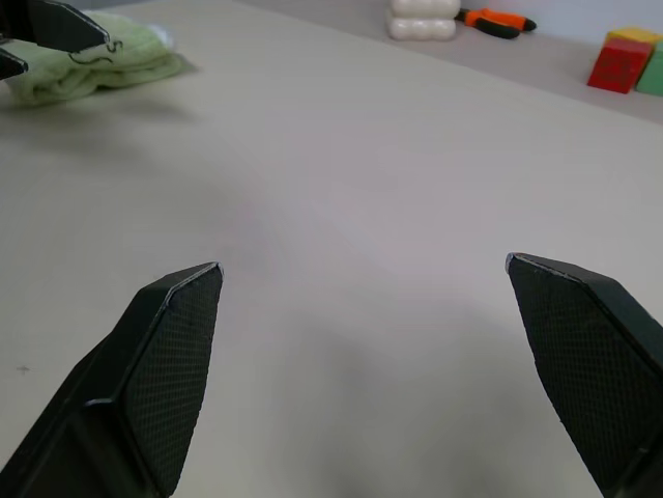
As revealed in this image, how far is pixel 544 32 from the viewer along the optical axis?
54.6 cm

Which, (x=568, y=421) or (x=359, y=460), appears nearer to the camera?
(x=568, y=421)

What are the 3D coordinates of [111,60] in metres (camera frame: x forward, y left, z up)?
(0.363, 0.196, 0.170)

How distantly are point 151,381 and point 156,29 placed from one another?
1.393 feet

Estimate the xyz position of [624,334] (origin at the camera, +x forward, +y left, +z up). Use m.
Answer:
(0.063, -0.047, -0.014)

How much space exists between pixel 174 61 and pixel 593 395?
44.9cm

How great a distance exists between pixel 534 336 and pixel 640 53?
17.14 inches

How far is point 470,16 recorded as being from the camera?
56.1 centimetres

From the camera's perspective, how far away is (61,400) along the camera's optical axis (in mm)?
56

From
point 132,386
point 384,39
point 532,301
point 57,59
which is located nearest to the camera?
point 132,386

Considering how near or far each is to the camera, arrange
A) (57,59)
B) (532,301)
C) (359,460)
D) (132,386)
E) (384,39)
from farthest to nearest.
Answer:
(384,39), (57,59), (359,460), (532,301), (132,386)

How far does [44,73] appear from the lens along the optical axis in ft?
1.121

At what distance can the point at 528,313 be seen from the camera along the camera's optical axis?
0.092m

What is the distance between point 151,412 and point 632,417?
0.242 ft

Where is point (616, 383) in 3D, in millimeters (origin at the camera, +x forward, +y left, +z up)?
(64, -46, -21)

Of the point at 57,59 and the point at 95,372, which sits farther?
the point at 57,59

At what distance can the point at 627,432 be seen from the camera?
6.2 centimetres

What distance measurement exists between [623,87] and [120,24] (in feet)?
1.627

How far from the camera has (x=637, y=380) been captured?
0.197 feet

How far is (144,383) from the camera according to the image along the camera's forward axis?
62mm

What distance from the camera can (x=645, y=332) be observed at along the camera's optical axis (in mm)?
63

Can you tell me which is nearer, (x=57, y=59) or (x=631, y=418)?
(x=631, y=418)
